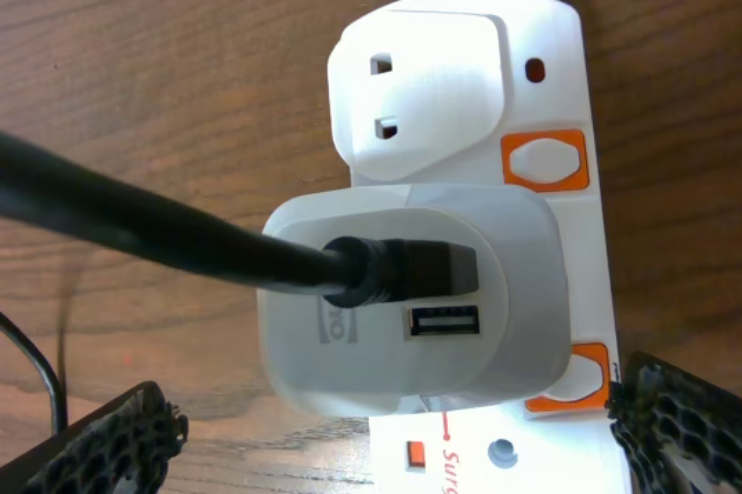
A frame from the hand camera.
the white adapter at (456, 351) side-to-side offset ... 0.015m to the right
